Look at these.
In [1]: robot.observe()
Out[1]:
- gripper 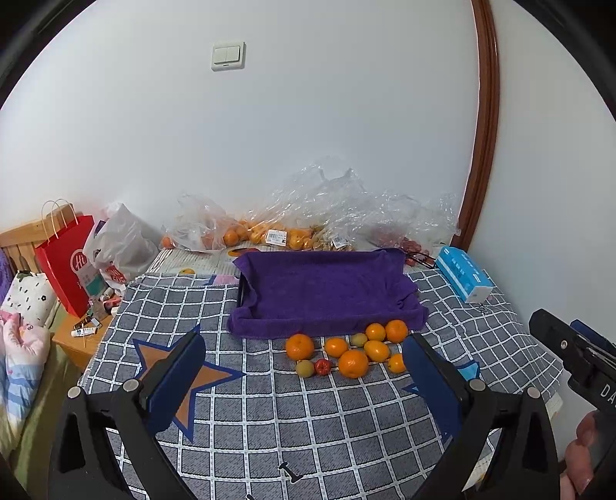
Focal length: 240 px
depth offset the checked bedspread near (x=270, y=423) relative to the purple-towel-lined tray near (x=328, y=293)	-22.2 cm.
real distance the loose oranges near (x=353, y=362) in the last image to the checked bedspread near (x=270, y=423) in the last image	13.8 cm.
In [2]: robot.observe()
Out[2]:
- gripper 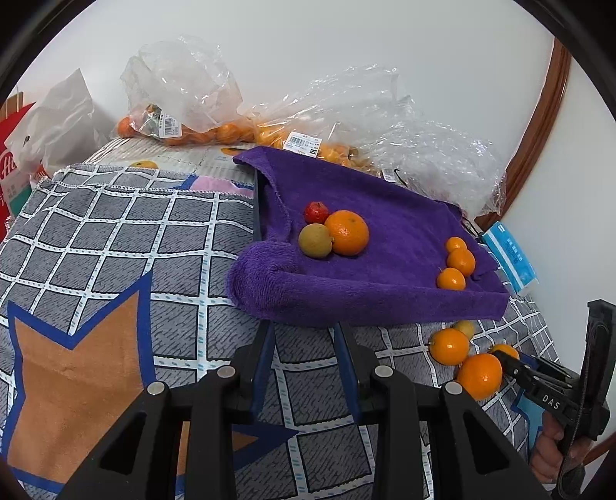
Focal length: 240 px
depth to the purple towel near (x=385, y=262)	22.7 cm.
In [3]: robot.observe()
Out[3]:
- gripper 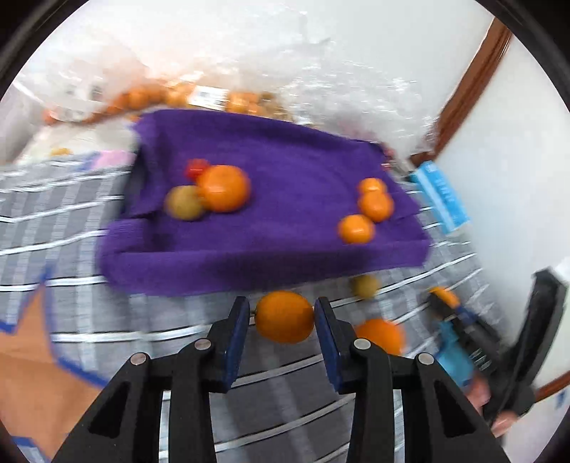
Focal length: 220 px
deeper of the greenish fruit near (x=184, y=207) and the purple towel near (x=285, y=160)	The purple towel.
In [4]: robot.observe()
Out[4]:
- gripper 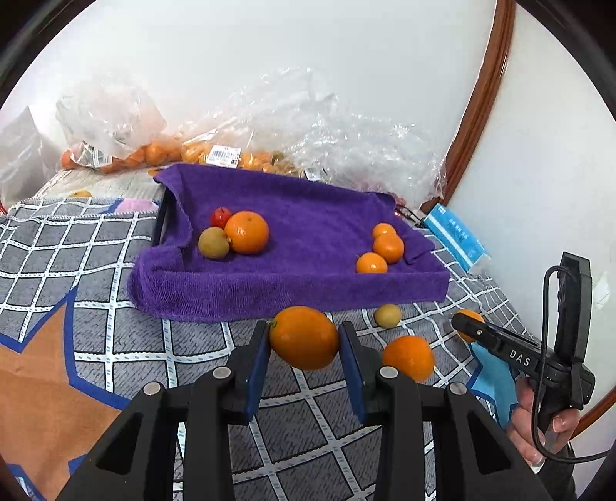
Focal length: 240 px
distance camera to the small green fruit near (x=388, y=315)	20.1 cm.
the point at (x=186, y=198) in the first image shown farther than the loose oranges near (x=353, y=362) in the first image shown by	14.6 cm.
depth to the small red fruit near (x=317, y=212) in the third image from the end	21.5 cm.
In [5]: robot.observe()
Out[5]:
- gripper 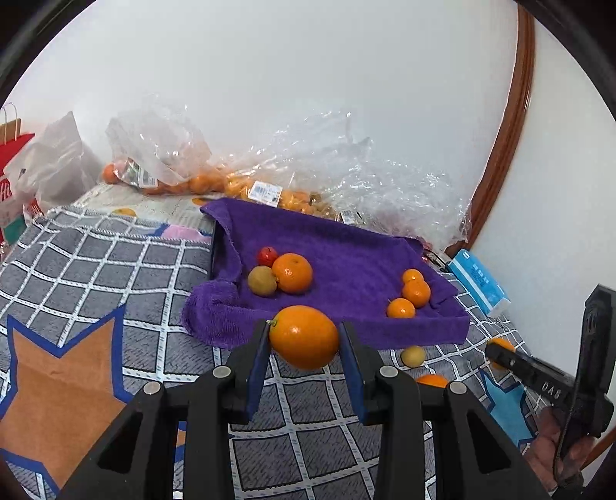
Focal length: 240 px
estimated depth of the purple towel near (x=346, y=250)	36.8 cm.
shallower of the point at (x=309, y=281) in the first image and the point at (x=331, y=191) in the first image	The point at (x=309, y=281) in the first image.
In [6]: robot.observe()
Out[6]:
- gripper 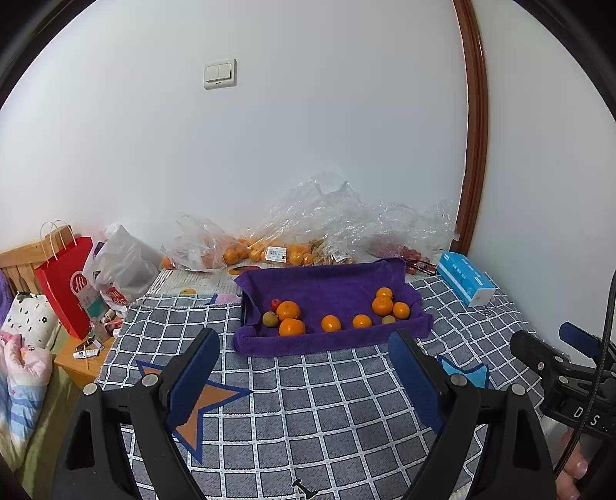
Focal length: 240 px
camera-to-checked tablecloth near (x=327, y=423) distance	25.2 cm.
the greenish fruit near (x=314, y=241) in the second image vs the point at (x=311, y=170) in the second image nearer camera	The greenish fruit near (x=314, y=241) in the second image.
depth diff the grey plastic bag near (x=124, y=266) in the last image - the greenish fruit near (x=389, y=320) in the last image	11.2 cm.
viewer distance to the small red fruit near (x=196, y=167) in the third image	17.8 cm.
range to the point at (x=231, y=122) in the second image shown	31.1 cm.
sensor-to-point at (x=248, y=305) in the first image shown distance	40.0 cm.
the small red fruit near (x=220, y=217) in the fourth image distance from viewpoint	21.7 cm.
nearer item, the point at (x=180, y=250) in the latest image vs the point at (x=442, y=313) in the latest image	The point at (x=442, y=313) in the latest image.
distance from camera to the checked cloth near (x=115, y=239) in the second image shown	13.9 cm.
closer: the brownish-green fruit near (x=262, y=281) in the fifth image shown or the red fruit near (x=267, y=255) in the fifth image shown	The brownish-green fruit.
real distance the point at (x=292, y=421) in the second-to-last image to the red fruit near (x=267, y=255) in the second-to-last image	16.5 cm.
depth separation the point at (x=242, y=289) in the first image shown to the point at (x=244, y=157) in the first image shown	13.1 cm.
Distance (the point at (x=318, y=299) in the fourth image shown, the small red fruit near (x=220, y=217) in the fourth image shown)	12.4 cm.
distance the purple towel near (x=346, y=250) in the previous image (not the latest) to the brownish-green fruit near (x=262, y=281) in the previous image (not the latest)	19.6 cm.
